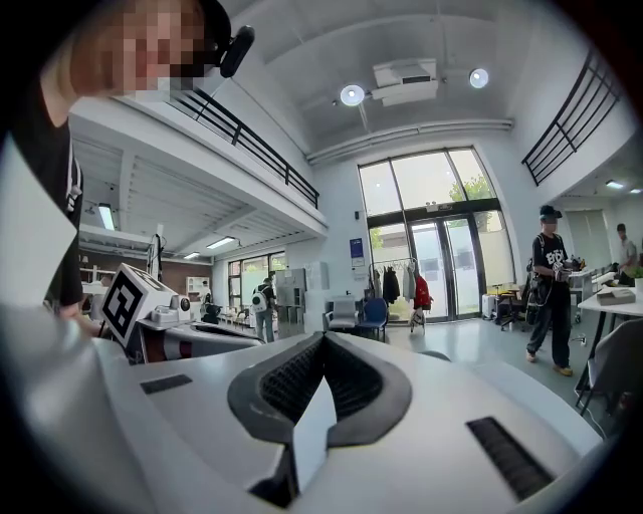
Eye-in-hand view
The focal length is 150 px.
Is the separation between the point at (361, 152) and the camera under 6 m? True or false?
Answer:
true
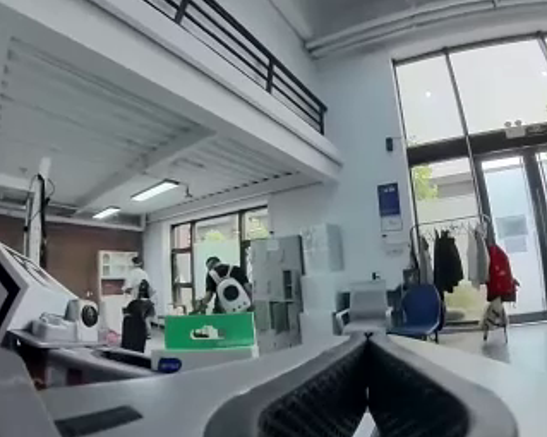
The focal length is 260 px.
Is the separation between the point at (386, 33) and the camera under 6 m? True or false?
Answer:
true
